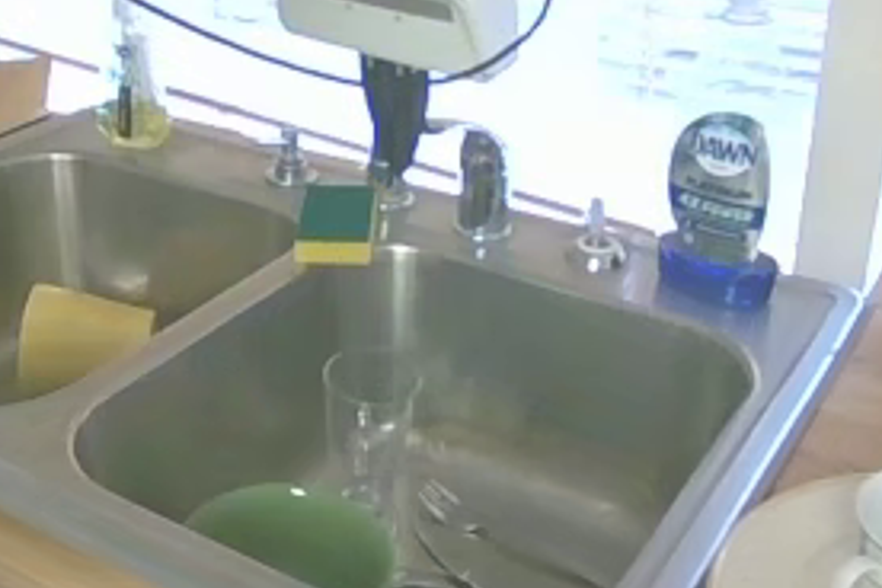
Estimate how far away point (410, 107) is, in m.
0.89
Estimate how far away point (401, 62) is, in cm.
86.1
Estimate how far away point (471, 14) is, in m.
0.79
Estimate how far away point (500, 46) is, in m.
0.81
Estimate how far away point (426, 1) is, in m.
0.82
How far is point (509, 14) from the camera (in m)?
0.81
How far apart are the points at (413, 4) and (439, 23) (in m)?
0.03
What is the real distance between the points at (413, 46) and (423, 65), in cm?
1.4
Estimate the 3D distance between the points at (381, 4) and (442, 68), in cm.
6.3
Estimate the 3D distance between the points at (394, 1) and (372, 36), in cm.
3.6
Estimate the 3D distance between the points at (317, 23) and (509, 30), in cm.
15.6
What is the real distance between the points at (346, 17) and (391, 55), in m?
0.04
